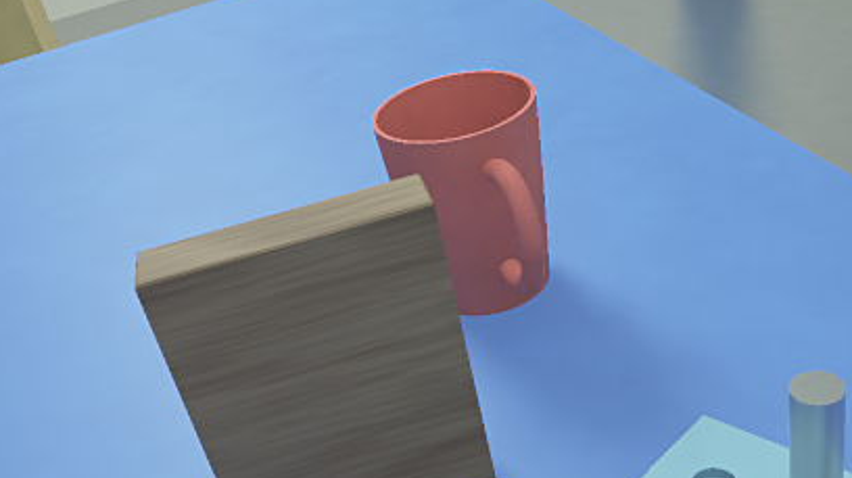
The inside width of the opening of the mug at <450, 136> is 7 centimeters.
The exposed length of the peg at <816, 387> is 6 centimeters.
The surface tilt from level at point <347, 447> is 90°.
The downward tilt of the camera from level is 29°.
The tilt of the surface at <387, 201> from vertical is 90°.
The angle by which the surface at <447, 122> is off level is 86°.
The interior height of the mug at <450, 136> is 8 centimeters.
